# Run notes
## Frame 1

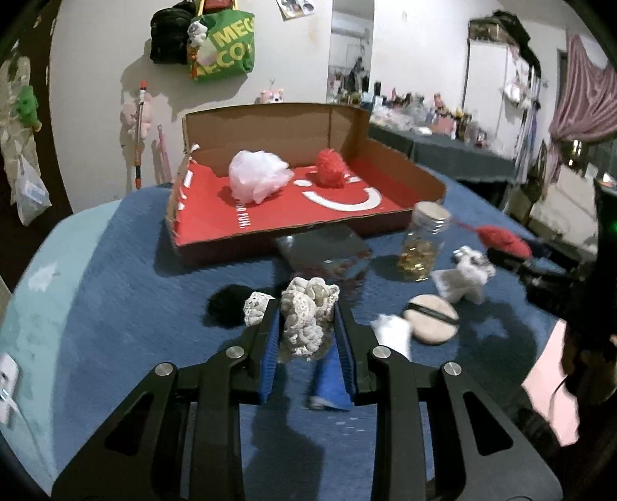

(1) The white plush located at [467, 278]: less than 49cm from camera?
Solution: Yep
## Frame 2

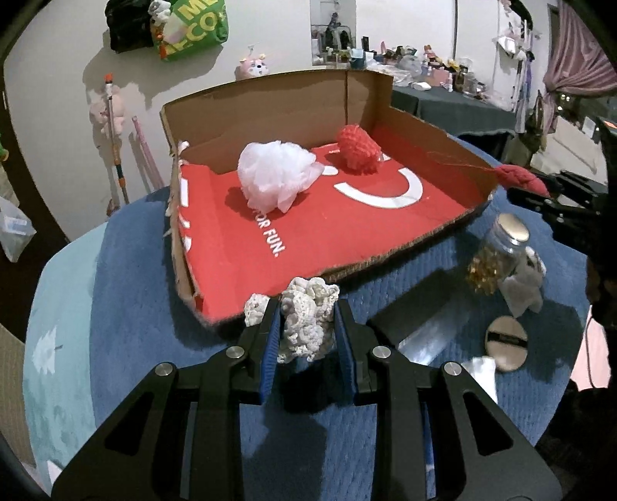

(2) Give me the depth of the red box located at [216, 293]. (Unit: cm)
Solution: 17.4cm
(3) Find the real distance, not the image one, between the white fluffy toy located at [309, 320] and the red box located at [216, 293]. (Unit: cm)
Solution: 9.6cm
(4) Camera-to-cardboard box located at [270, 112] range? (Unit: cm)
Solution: 30.9cm
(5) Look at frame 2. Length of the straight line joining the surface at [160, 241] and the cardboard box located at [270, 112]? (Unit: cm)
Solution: 23.5cm
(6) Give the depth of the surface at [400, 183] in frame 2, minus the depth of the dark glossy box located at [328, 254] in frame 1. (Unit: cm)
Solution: 14.3cm
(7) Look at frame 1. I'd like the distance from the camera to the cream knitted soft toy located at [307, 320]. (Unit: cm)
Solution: 10.7cm
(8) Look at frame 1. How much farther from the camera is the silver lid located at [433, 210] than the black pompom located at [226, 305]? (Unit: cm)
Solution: 3.9cm
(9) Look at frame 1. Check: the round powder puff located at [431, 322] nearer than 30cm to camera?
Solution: Yep
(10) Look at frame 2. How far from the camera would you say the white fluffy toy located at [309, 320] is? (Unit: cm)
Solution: 11.0cm
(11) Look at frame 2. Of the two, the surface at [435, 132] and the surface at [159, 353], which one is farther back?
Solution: The surface at [435, 132]
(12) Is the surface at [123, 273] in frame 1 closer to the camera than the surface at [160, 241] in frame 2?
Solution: Yep
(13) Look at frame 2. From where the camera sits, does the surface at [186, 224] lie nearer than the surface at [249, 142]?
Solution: Yep
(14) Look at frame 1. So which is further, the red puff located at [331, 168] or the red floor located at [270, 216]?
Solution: The red puff
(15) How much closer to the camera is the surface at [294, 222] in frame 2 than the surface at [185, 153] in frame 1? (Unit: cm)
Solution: 8.7cm
